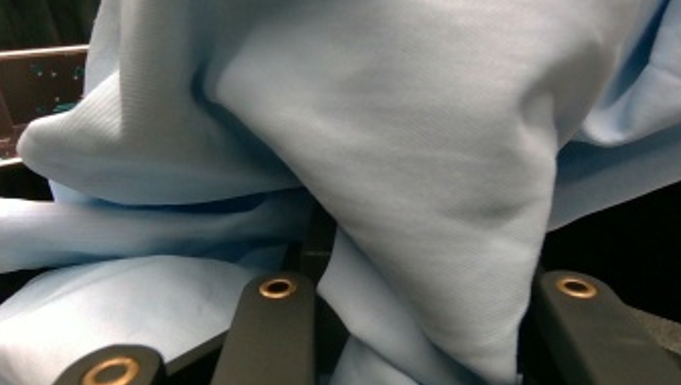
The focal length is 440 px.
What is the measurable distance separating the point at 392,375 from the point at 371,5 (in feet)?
0.191

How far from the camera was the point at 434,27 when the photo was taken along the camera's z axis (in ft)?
0.201

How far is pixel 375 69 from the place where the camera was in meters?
0.064

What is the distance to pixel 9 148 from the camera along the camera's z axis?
1.425m

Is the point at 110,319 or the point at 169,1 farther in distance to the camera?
the point at 110,319

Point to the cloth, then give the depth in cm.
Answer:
(416, 134), 6.3 cm

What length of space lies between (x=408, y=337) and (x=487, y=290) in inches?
0.61

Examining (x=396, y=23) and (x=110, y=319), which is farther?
(x=110, y=319)

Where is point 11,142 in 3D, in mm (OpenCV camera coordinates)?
(-1038, -157, 1426)

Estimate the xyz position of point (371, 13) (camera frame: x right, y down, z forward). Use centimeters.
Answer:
(0.5, -2.6, 6.3)

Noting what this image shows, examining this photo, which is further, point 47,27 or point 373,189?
point 47,27

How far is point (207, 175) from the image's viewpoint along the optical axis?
0.090 metres

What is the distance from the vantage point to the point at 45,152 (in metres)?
0.091

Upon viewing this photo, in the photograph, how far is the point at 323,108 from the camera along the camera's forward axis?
67 mm

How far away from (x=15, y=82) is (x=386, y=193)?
5.678ft

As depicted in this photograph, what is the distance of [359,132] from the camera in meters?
0.066

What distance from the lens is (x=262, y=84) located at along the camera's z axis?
2.74 inches

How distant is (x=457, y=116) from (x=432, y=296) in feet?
0.089
